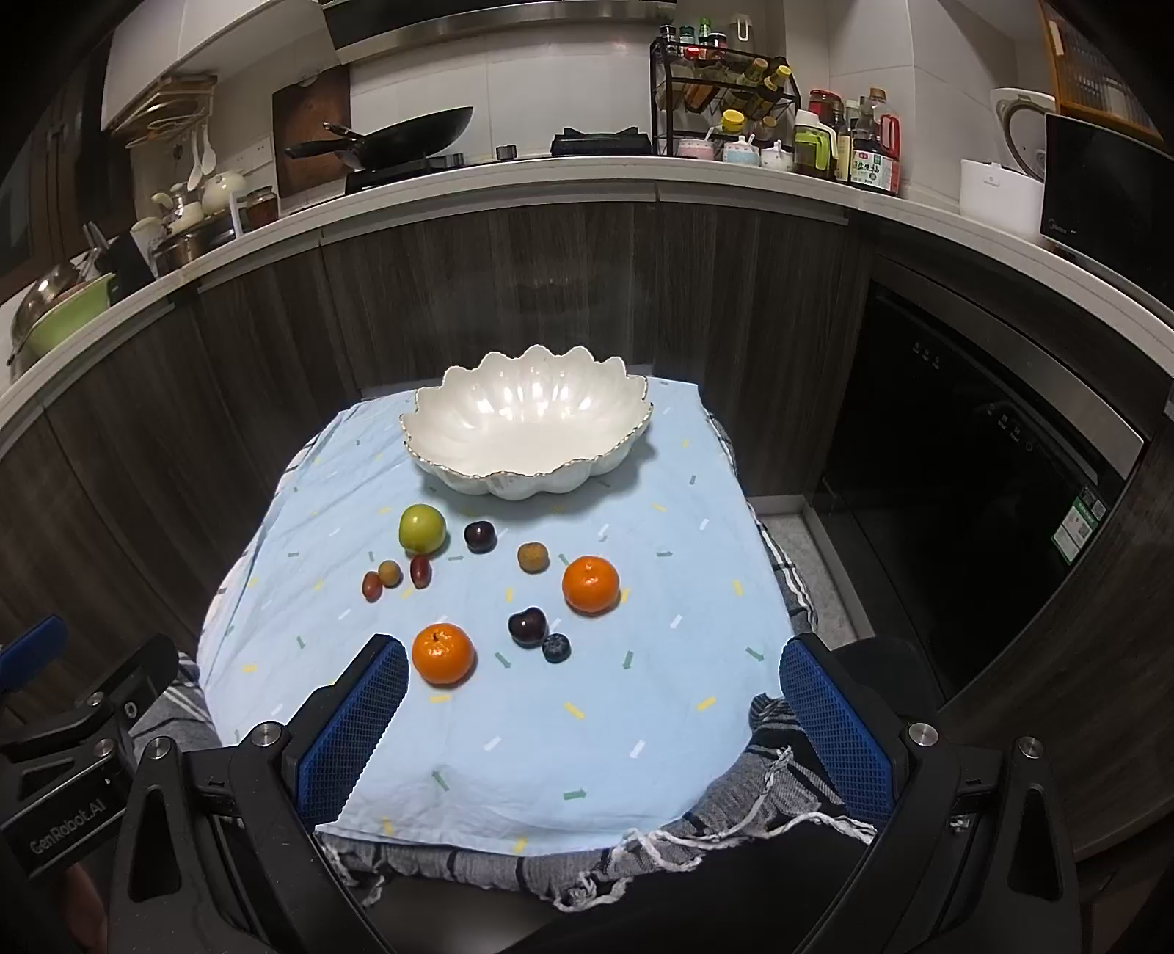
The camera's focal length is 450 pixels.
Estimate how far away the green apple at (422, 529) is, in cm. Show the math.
Real size ≈ 4.7 cm
Endpoints: (422, 503), (422, 553)
Size in the image = 553 - 503 = 50 px
Depth = focal length * real size / size in the image = 450 * 4.7 / 50 = 42.3 cm
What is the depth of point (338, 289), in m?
0.666
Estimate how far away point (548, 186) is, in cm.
58.8
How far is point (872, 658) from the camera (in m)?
0.289
